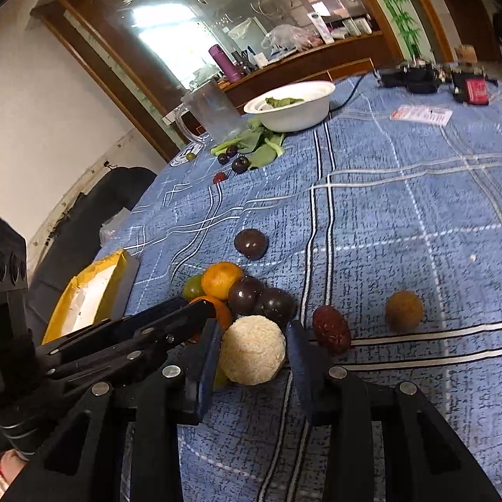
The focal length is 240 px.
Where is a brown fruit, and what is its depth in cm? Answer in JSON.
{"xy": [404, 310], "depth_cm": 9.8}
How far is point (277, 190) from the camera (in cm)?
24.7
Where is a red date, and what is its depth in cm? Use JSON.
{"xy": [331, 334], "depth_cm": 11.5}
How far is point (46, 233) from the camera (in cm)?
97.7
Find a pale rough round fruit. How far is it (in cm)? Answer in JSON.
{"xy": [253, 350], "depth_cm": 11.3}
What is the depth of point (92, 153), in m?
1.211
